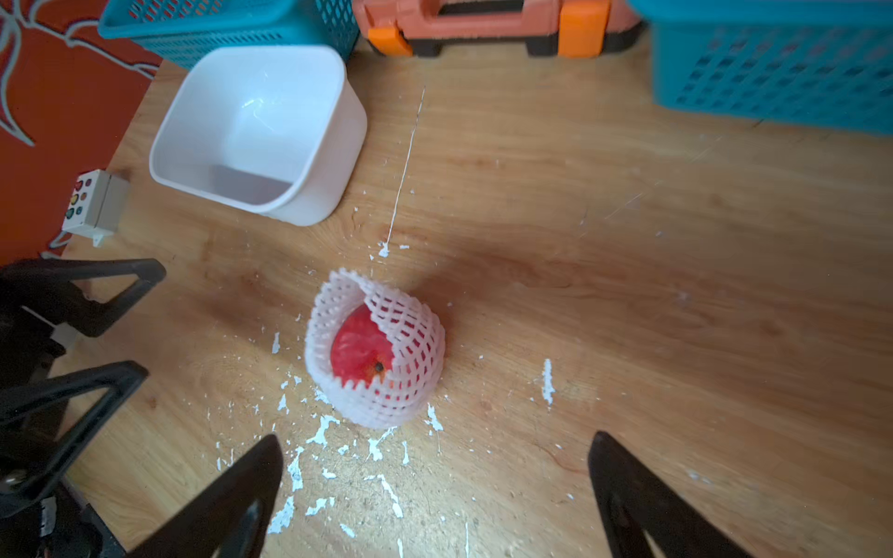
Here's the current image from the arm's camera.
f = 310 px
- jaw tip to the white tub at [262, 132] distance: 43.7cm
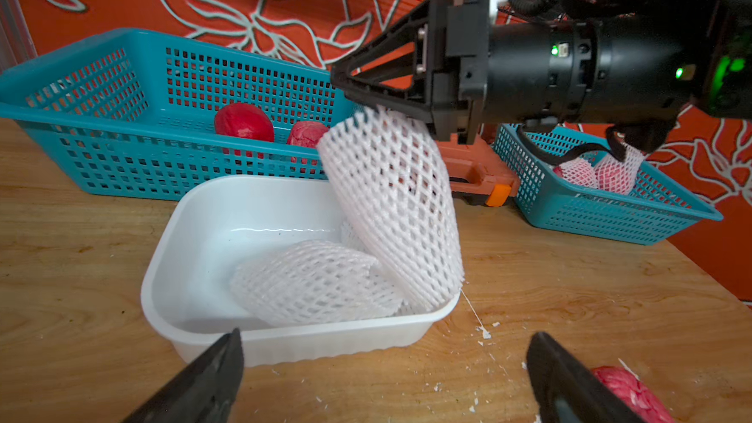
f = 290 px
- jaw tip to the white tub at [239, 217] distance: 27.3cm
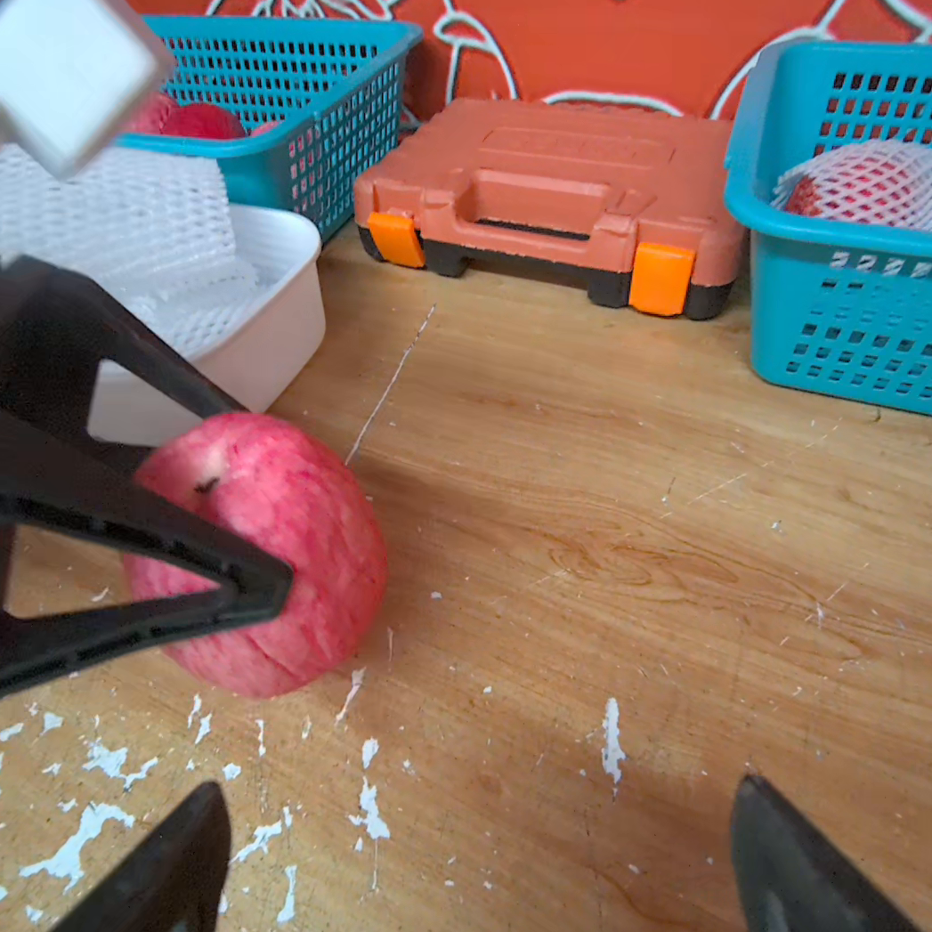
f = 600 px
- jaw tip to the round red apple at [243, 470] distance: 11.2cm
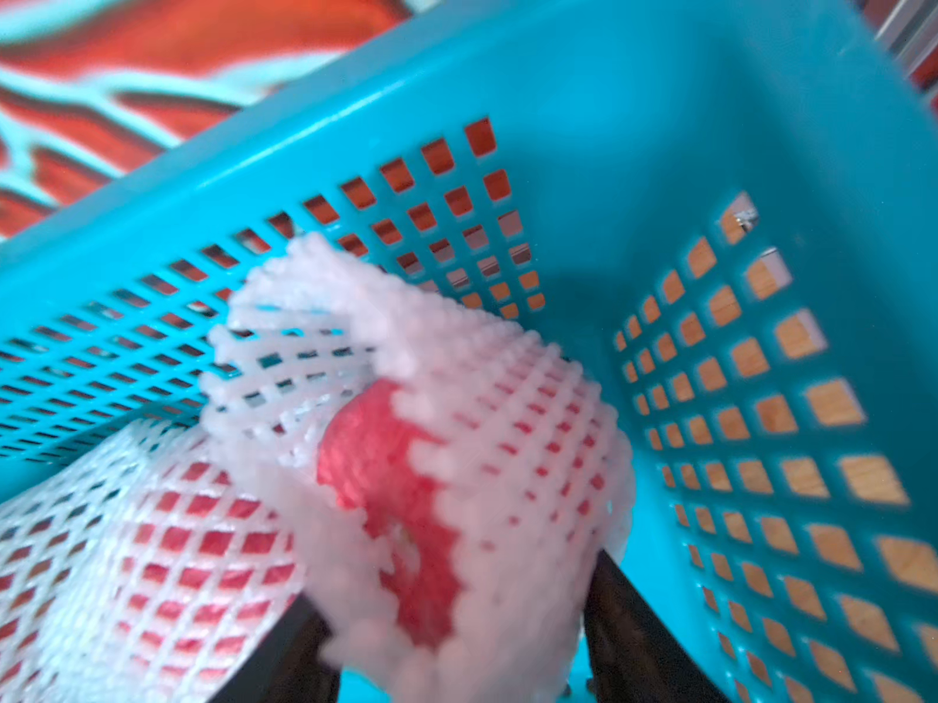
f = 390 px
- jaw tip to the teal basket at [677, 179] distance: 9.9cm
